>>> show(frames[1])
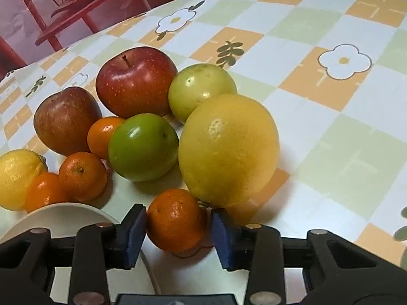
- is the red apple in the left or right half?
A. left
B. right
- A
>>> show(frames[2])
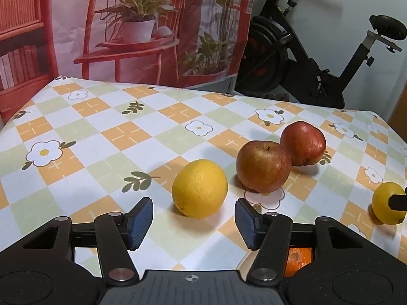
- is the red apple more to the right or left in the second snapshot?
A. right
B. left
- A
